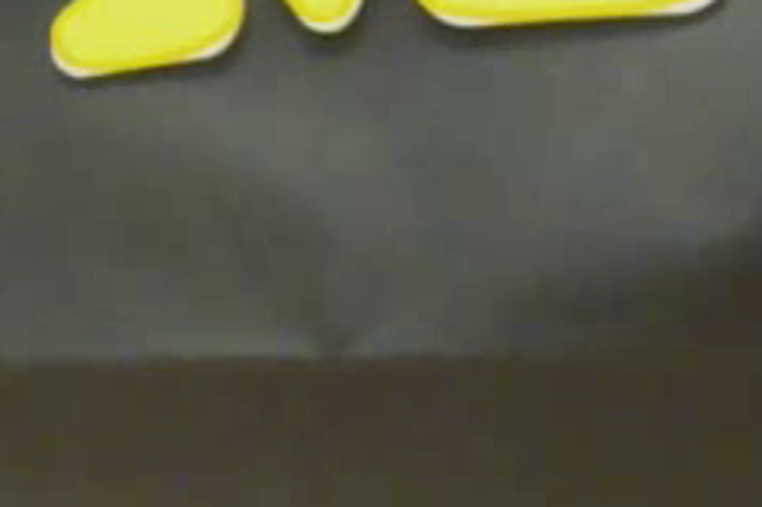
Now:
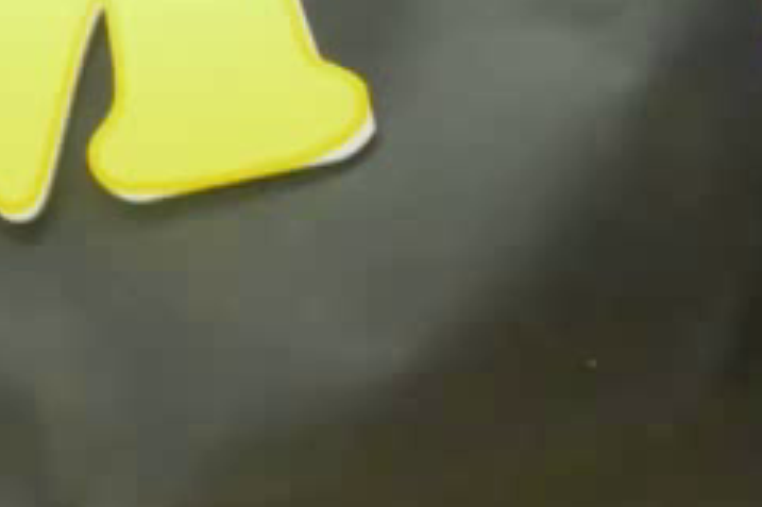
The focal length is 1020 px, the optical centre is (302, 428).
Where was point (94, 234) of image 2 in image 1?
[404, 56]
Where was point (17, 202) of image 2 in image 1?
[324, 12]
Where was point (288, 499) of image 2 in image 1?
[588, 362]
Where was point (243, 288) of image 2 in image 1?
[571, 133]
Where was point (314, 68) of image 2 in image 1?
out of view
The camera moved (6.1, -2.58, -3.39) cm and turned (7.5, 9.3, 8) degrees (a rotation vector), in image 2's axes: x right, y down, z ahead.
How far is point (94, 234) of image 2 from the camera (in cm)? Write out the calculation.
In image 1: (404, 56)
Lens distortion: too large to triangulate
Depth by eye ≈ 52.9 cm
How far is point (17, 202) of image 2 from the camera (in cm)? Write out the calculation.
In image 1: (324, 12)
Lens distortion: too large to triangulate
Depth by eye ≈ 53.6 cm
